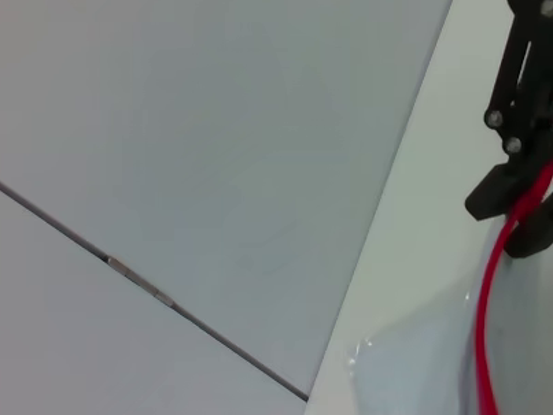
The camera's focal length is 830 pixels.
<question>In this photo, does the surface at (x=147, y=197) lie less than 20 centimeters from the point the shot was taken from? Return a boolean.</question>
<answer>false</answer>
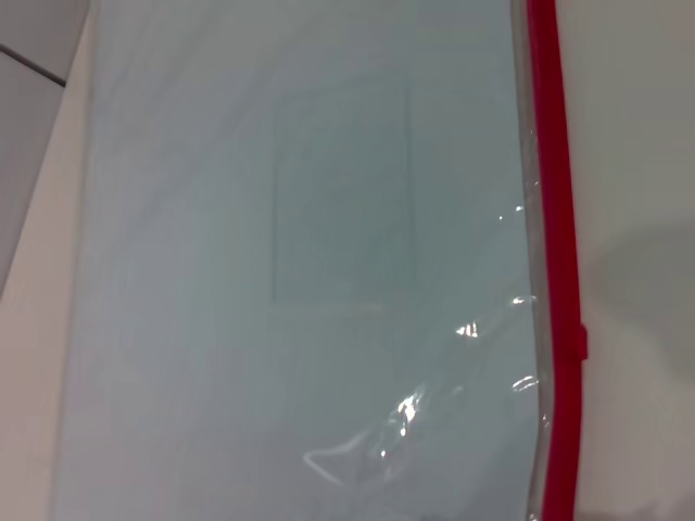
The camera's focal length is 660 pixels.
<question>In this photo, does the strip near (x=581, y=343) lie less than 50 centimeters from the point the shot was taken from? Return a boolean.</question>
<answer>true</answer>
